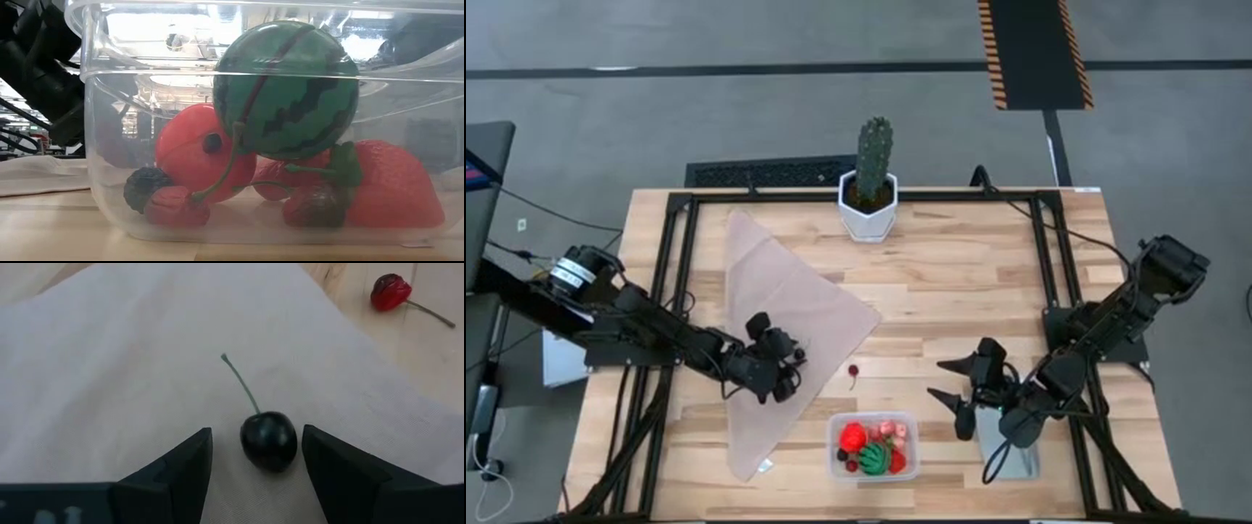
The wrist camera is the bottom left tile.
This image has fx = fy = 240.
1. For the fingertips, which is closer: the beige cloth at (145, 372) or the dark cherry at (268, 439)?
The dark cherry
